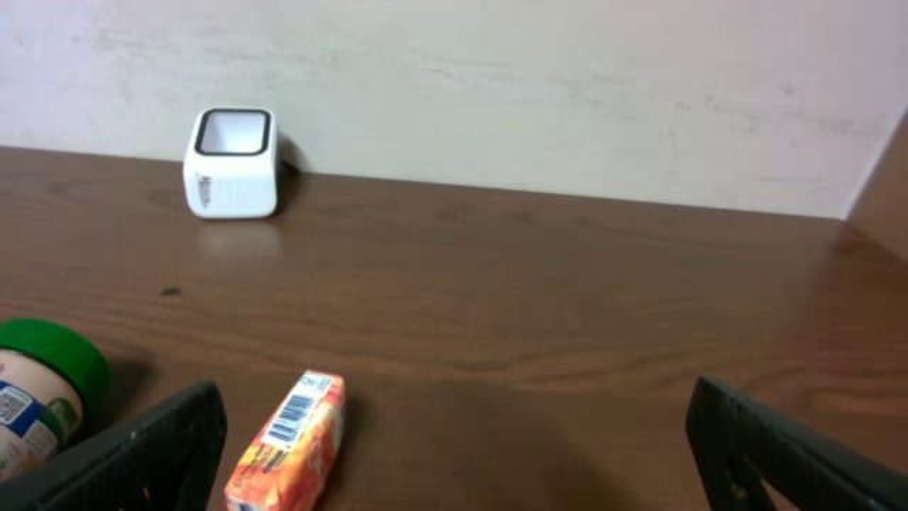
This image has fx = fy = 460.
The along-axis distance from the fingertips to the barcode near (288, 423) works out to 8.9 cm.
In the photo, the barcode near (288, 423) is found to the left of the gripper.
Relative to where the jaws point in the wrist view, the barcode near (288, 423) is 8.9 cm down.
